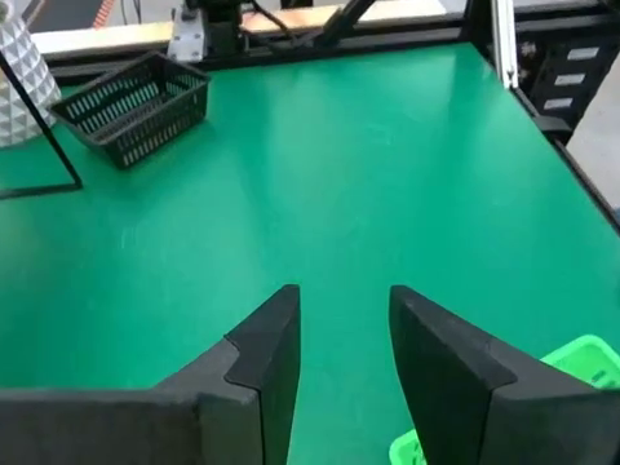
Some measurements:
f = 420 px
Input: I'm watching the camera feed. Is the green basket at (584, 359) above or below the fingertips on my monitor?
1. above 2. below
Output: 2
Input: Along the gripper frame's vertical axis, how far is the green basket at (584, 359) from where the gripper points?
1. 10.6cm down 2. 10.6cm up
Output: 1
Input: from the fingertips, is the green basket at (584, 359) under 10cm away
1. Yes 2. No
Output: 2
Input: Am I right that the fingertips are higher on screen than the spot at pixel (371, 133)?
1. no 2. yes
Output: 1
